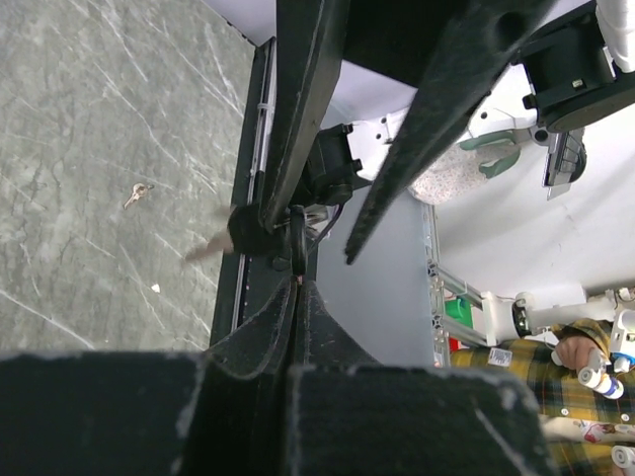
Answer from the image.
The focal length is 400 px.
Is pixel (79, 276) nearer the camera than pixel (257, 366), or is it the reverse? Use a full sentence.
Pixel (79, 276) and pixel (257, 366) differ in depth, and the closer of them is pixel (257, 366).
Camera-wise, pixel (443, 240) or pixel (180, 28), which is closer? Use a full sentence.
For pixel (443, 240) versus pixel (180, 28), closer to the camera is pixel (180, 28).
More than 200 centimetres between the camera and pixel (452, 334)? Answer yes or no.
No.
